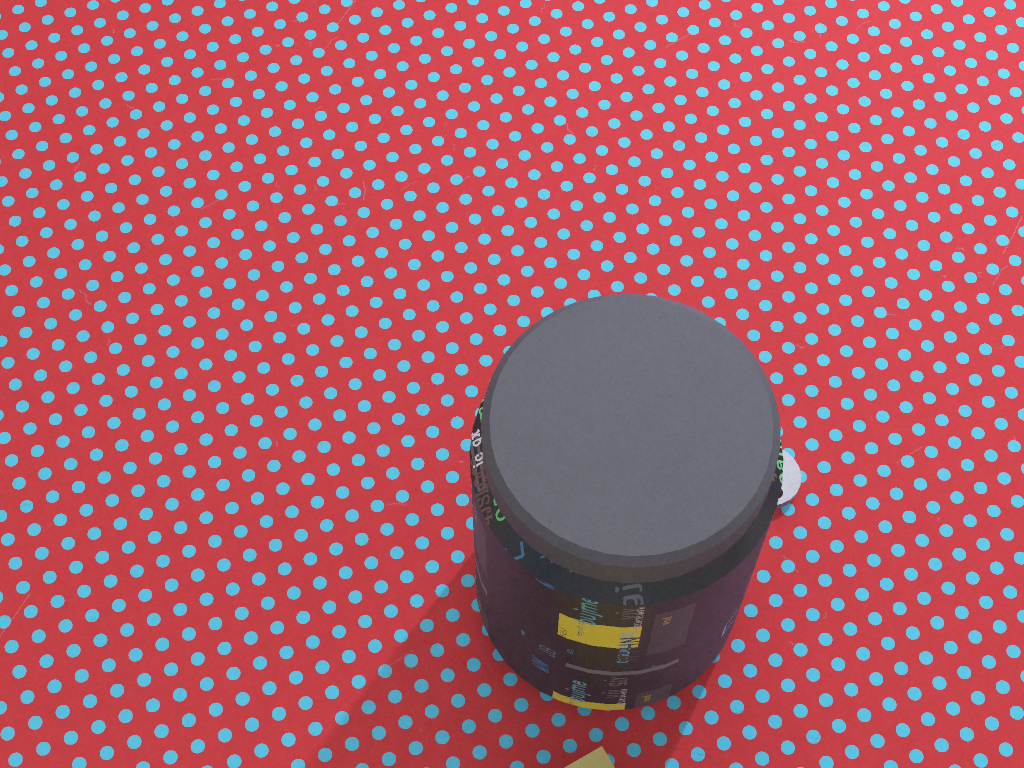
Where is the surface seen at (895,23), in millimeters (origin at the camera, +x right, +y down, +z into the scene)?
(133, -125, 624)

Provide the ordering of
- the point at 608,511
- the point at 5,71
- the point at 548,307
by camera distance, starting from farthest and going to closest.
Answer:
the point at 5,71 → the point at 548,307 → the point at 608,511

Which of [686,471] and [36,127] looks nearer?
[686,471]

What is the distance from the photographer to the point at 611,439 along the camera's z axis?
42.5 cm

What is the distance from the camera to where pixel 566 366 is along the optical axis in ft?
1.422

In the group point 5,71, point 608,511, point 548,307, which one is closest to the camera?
point 608,511

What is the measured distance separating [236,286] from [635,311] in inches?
7.21

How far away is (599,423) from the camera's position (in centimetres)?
42.7

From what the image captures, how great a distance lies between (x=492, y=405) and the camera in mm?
429

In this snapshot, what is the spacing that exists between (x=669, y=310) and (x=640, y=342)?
0.011 m

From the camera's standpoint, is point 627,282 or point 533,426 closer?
point 533,426

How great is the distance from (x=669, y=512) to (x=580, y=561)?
0.077ft

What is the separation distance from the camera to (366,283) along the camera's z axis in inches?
22.81

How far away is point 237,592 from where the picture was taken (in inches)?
21.05

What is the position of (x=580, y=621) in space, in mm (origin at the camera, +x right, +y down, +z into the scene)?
(17, 59, 446)

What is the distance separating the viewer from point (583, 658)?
1.548ft

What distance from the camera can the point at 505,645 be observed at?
19.88 inches

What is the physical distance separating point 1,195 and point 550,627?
0.255 metres

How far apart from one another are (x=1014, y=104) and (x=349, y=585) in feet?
0.909

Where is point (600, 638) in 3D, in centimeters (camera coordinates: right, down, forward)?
(2.2, 6.4, 45.4)

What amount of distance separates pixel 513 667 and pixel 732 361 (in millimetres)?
130

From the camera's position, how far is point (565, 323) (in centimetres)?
43.8
